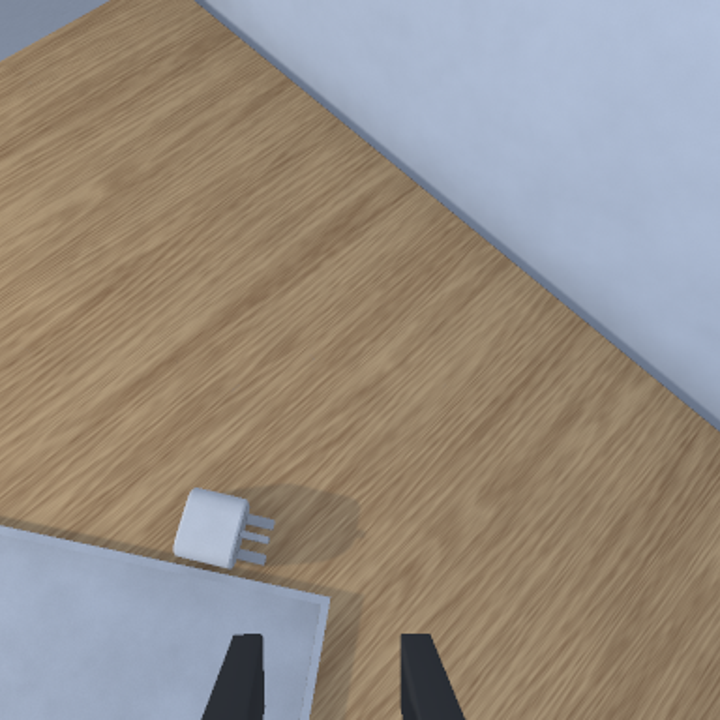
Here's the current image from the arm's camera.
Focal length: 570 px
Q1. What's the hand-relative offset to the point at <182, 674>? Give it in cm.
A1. Left by 9 cm / down by 12 cm / forward by 17 cm

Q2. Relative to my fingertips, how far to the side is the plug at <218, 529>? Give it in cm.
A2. Left by 7 cm

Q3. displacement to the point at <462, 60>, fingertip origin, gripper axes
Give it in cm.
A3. Right by 9 cm / up by 26 cm / forward by 26 cm

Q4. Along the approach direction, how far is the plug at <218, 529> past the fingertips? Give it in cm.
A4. Around 18 cm

